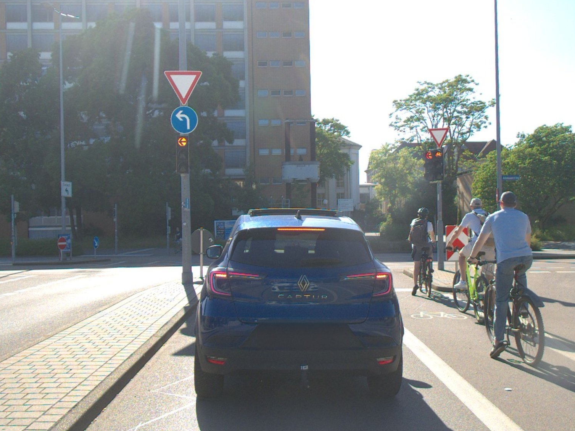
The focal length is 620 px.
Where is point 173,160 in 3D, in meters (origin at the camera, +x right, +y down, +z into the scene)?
(-11.90, -5.52, 64.63)

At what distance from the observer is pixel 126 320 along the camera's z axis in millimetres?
8595

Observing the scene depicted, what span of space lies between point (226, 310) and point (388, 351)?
1.33 metres

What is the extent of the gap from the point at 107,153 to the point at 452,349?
4652 cm

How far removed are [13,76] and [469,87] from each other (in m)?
46.0

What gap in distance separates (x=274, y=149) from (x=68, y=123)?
33593 millimetres

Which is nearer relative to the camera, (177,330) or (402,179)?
(177,330)

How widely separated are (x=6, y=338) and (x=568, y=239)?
42810 mm

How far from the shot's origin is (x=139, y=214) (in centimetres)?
5148

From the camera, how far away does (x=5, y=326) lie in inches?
358

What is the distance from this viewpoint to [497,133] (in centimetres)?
2549

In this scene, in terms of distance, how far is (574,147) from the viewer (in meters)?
41.6

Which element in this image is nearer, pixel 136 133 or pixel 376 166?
pixel 136 133

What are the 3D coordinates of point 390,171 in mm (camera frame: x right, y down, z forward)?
(12780, -5151, 76119)

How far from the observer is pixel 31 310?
10959 millimetres

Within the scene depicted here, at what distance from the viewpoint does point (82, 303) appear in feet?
38.4

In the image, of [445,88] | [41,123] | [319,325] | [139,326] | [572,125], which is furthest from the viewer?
[445,88]

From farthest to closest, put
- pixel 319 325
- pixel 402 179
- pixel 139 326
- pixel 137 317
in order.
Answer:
pixel 402 179, pixel 137 317, pixel 139 326, pixel 319 325

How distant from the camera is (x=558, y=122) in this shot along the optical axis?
47.3m

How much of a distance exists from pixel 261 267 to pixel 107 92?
48.1 m

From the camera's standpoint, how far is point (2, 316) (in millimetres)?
10499

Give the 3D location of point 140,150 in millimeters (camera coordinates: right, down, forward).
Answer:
(-12719, -5396, 53602)
